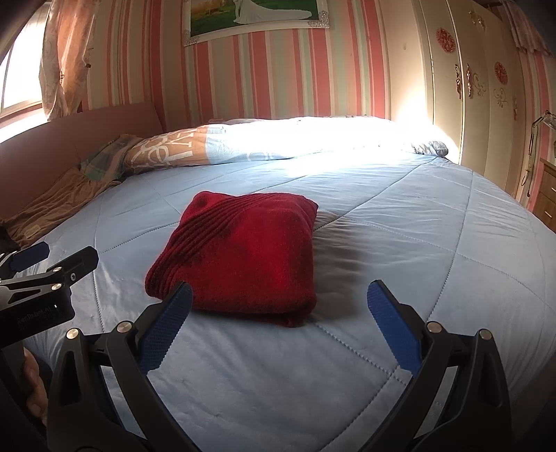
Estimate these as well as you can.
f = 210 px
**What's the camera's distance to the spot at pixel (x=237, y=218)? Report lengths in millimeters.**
312 mm.

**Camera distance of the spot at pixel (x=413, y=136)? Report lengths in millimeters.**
929 mm.

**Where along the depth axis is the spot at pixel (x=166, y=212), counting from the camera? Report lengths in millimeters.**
518 mm.

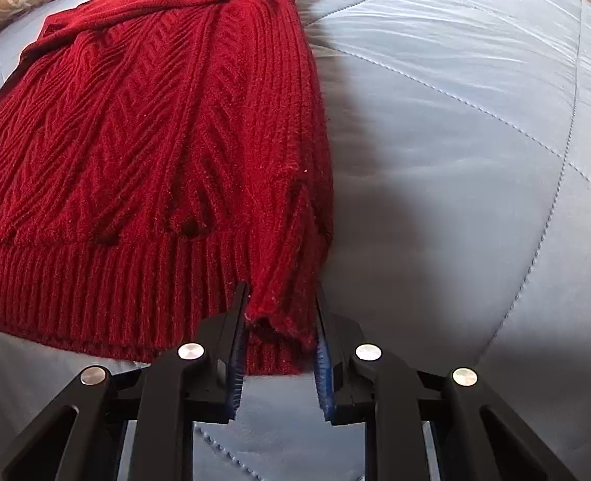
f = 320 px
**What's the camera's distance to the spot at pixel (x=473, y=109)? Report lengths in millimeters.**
176 mm.

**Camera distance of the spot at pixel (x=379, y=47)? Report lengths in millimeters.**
217 mm.

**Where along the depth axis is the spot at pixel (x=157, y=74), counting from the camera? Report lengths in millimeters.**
203 mm.

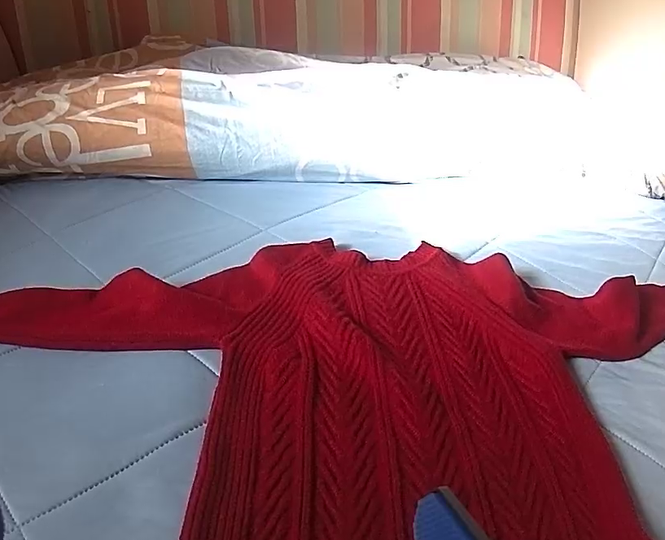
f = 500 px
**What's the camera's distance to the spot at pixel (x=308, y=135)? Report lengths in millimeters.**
905 mm.

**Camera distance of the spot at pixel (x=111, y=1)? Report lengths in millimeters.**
1528 mm.

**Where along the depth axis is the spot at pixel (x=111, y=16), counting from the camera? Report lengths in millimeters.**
1557 mm.

